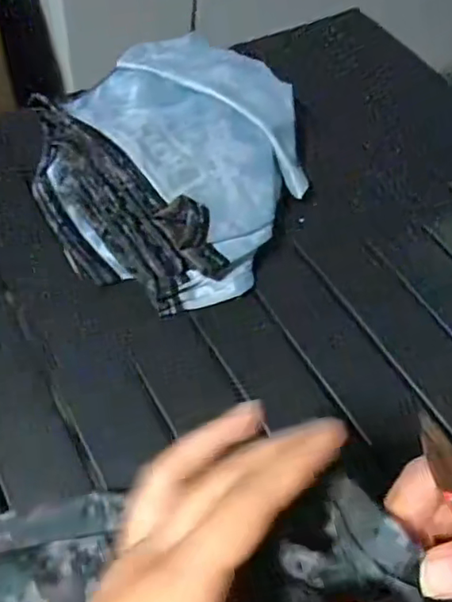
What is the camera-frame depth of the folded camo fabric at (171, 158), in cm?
50.6
